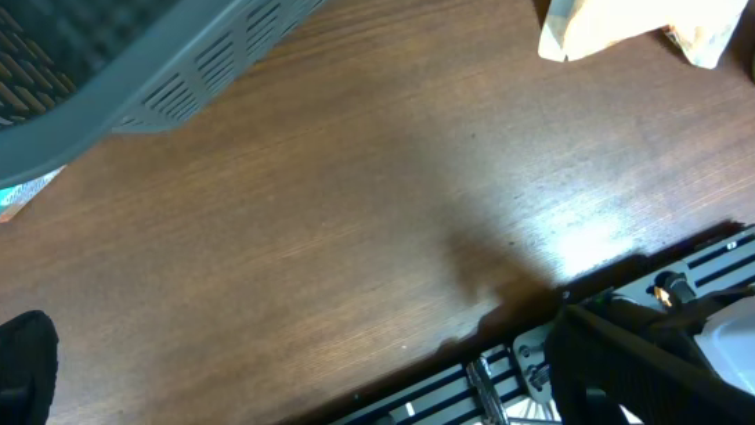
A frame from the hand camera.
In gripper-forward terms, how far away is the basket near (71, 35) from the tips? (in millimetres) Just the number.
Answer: 328
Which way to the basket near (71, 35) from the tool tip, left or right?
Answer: left
